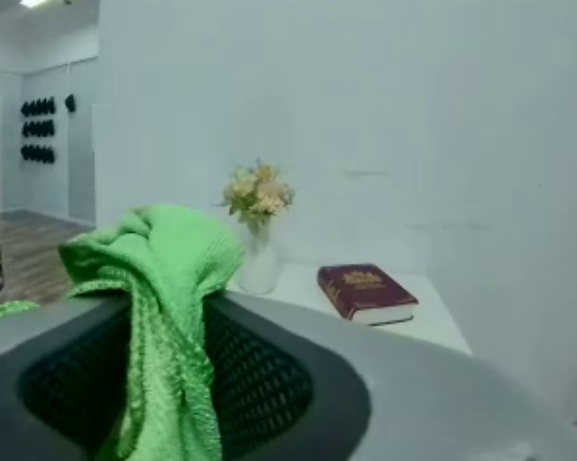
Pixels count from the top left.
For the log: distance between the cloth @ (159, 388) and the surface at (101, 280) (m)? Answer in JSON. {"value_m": 0.04}
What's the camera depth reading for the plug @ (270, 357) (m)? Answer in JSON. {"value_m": null}
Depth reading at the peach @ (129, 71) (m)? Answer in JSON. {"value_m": null}
